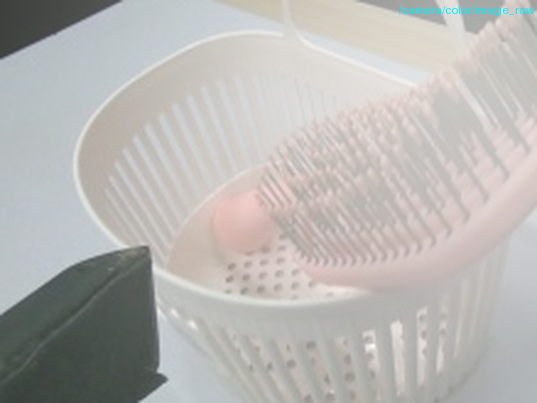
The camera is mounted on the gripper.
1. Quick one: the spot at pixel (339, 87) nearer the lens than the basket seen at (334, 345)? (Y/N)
N
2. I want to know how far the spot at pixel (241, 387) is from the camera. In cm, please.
It's roughly 19.6 cm from the lens.
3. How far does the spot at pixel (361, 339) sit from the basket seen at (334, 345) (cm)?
Around 0.8 cm, point to point.
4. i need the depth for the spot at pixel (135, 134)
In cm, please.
23.2 cm.
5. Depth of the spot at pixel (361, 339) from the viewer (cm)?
Approximately 14.4 cm.
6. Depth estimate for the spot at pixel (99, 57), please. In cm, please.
48.7 cm, roughly.
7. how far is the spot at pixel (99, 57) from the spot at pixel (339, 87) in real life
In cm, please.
Estimated: 32.6 cm.
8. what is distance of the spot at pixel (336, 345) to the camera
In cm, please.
That's 14.9 cm.
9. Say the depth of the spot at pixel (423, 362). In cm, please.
Roughly 17.7 cm from the viewpoint.
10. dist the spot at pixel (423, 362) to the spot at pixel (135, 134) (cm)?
I'd say 14.6 cm.
